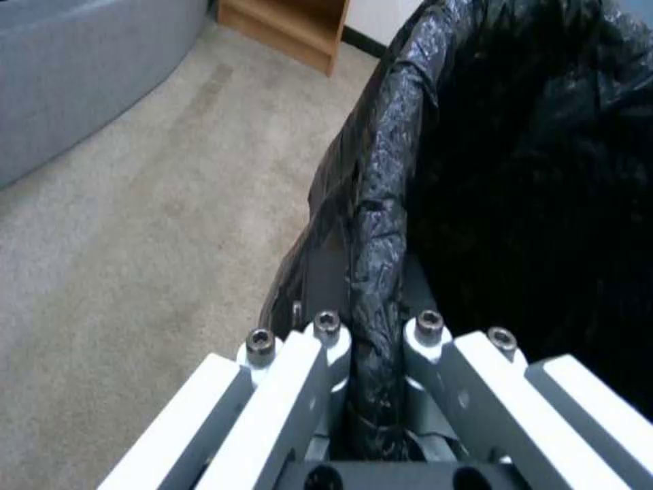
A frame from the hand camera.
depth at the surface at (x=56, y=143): 56 centimeters
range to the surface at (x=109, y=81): 63 centimeters
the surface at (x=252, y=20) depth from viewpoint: 107 centimeters
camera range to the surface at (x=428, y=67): 12 centimeters
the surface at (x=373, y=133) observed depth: 11 centimeters
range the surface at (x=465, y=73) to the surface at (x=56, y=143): 67 centimeters
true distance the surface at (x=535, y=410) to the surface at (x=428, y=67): 9 centimeters
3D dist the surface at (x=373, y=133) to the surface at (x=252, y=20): 112 centimeters
